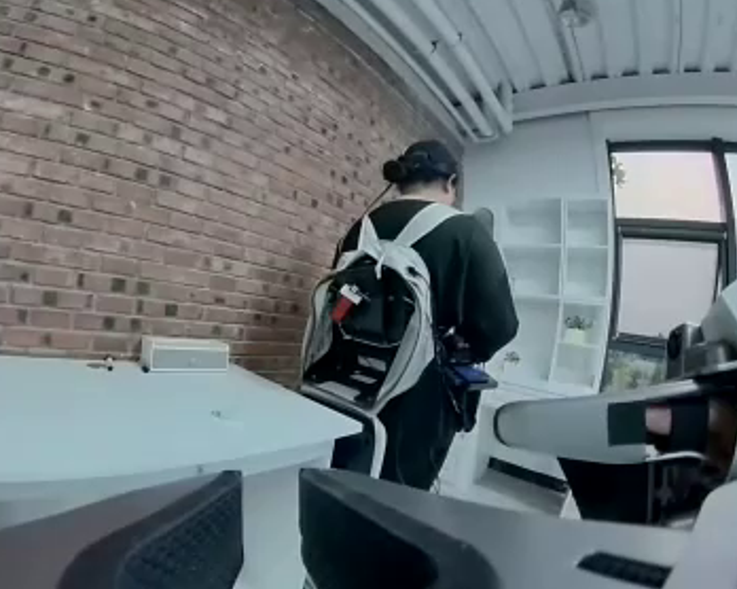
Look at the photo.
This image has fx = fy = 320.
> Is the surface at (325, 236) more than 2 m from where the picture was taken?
no
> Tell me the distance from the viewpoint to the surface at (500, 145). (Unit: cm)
267.5 cm
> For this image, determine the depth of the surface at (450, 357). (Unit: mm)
830 mm
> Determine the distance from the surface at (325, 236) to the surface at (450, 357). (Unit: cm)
85.4 cm
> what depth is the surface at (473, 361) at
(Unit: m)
0.866 m
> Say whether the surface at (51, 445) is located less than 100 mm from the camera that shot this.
no
